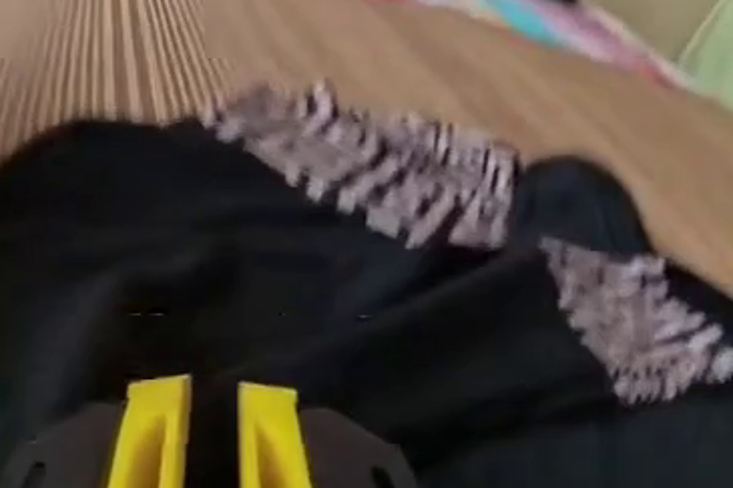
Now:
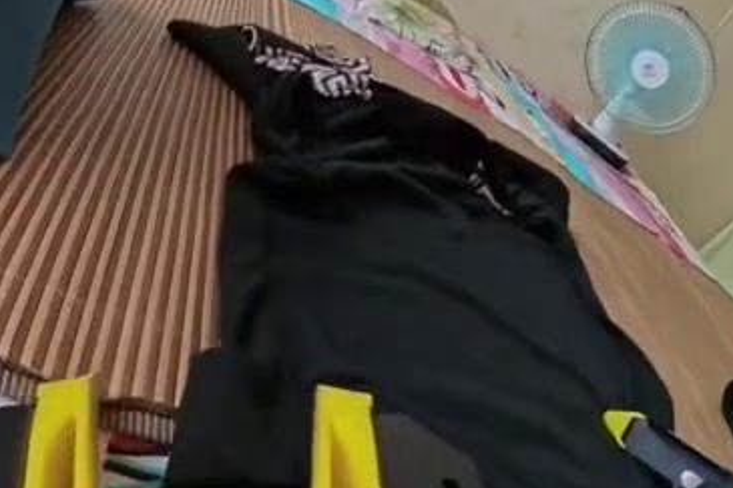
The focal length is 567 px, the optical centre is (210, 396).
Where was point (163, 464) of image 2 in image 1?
out of view
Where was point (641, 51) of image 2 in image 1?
out of view
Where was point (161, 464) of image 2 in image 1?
out of view
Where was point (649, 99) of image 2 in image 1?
out of view
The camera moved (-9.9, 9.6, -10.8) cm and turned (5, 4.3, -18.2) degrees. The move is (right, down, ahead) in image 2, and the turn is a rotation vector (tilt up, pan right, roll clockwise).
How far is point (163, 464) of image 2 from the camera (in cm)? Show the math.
In image 1: out of view, so can't triangulate
Estimated depth ~ 22.5 cm
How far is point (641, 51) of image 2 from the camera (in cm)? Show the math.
In image 1: out of view, so can't triangulate
Estimated depth ~ 117.9 cm
